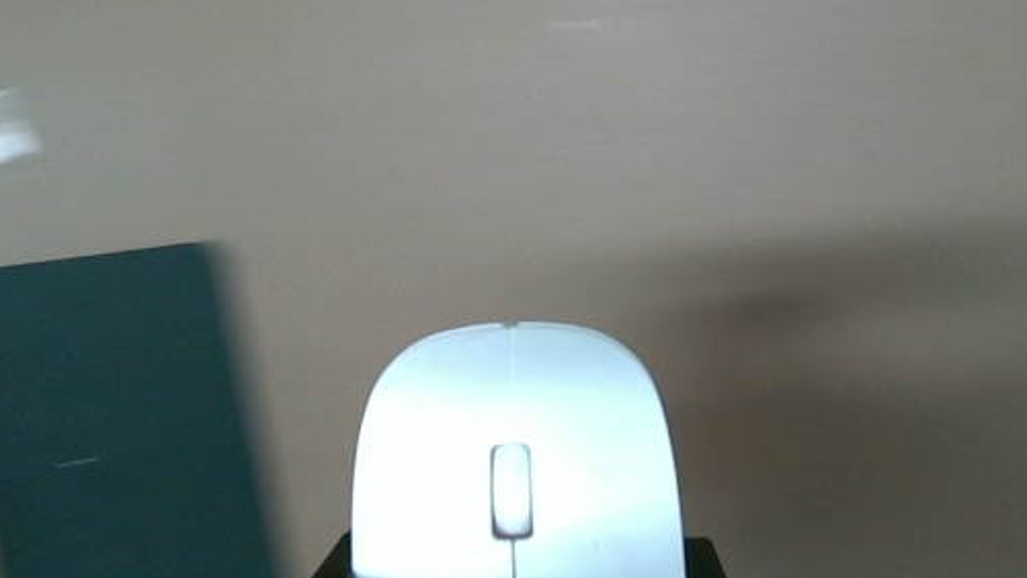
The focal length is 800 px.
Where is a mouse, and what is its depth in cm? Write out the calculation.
Pixel: (517, 525)
Edges: (353, 542), (681, 537)
Size in the image = sqrt((681 - 353)**2 + (542 - 537)**2) = 328 px
Actual size ~ 5.7 cm
Depth = focal length * actual size / size in the image = 800 * 5.7 / 328 = 13.9 cm
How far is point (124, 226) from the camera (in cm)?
34.2
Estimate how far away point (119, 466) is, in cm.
36.4
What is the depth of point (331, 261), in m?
0.326
